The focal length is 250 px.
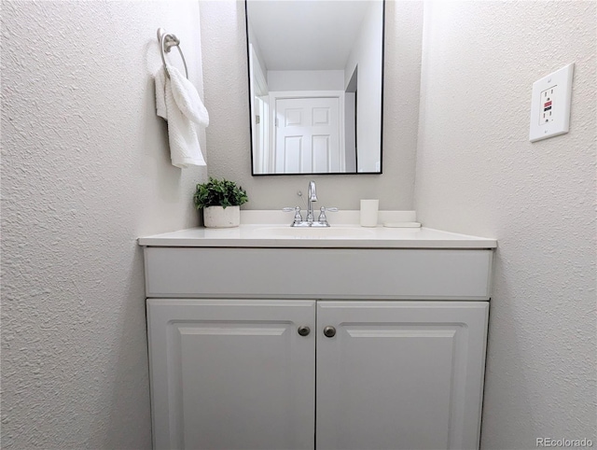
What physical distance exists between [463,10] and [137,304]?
1348mm

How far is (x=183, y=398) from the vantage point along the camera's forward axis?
726 mm

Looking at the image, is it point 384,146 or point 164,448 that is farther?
point 384,146

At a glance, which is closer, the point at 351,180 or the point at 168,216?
the point at 168,216

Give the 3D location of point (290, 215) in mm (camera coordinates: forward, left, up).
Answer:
(1202, 38, 47)

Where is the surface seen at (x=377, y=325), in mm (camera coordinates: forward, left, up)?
(703, -223, -284)

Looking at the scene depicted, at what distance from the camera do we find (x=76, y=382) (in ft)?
1.65

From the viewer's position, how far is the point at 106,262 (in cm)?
57

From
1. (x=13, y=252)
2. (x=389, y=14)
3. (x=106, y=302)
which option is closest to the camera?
(x=13, y=252)

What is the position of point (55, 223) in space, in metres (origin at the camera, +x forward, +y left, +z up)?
(0.45, 0.44, 0.00)

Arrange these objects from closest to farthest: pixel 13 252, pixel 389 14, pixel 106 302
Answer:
1. pixel 13 252
2. pixel 106 302
3. pixel 389 14

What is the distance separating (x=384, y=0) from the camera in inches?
43.1

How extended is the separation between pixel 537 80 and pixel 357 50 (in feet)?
2.68

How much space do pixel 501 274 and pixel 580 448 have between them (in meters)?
0.34

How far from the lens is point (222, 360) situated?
0.71 m

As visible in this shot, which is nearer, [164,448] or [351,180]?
[164,448]

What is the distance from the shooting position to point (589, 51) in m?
0.44

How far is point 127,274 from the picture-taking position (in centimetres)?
64

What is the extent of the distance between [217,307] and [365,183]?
33.3 inches

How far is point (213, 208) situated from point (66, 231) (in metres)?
0.56

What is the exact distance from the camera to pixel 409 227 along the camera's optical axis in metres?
1.08

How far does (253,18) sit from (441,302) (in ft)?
4.51

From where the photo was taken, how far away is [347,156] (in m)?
1.17
